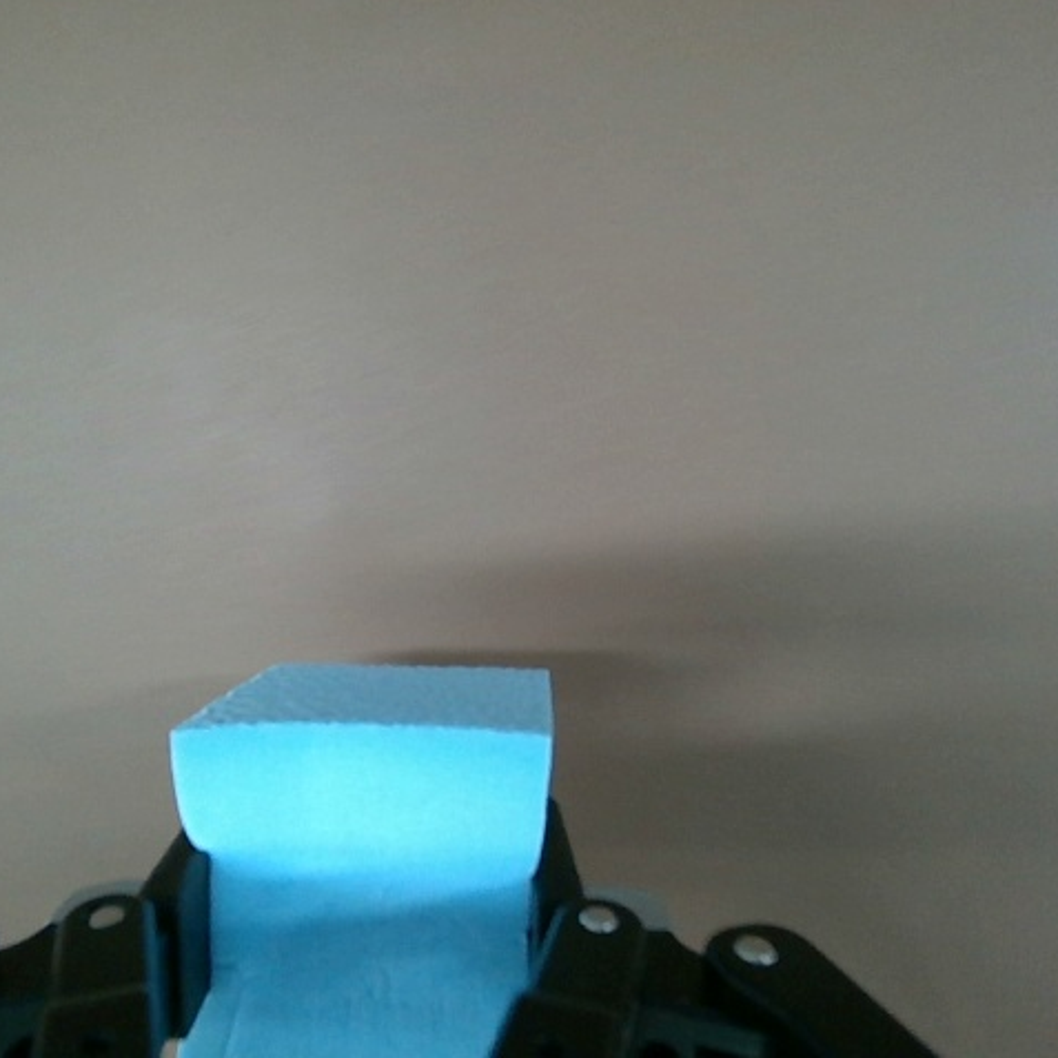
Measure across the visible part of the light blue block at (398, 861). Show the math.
Physical span: about 4.9 cm
Edges: (214, 861), (535, 861)
Span in the image = 535 - 214 = 321 px
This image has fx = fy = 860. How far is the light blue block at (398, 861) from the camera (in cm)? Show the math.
Distance from the camera = focal length * physical span / span in the image = 860 * 4.9 / 321 = 13.1 cm
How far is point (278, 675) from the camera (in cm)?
16.4
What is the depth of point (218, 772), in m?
0.129
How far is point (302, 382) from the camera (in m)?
0.235
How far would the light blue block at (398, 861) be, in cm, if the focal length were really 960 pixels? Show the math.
Distance from the camera = focal length * physical span / span in the image = 960 * 4.9 / 321 = 14.7 cm
